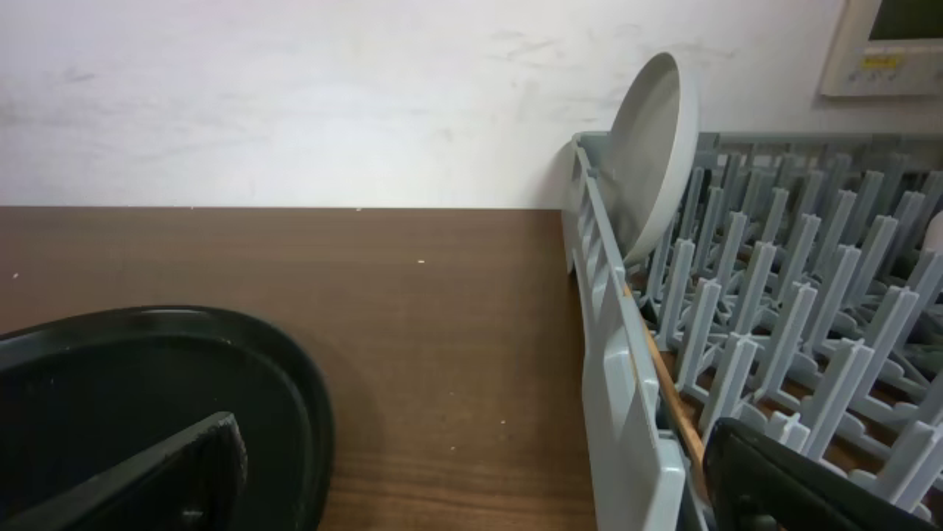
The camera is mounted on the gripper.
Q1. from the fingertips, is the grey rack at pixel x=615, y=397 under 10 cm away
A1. no

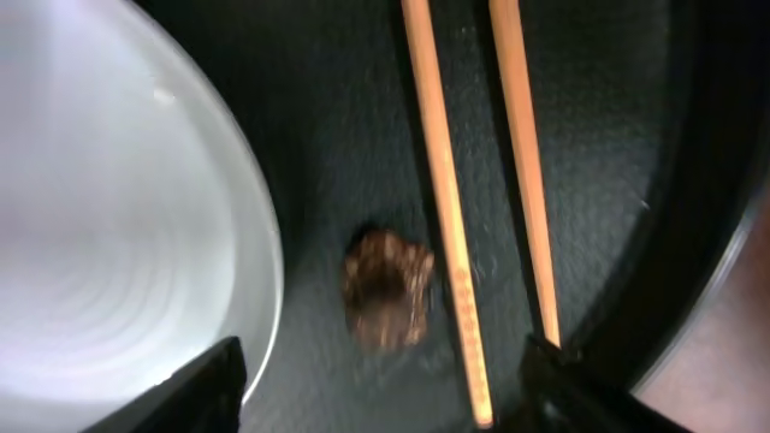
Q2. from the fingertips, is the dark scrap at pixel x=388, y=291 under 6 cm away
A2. yes

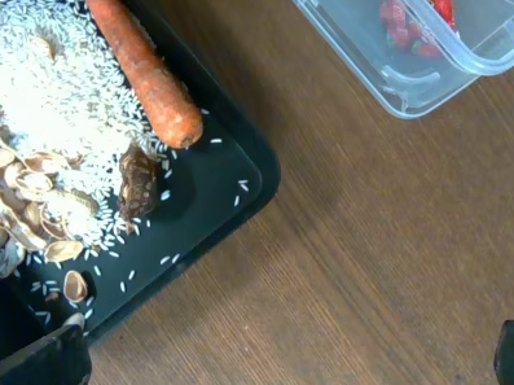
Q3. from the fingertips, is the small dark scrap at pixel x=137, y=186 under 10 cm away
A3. no

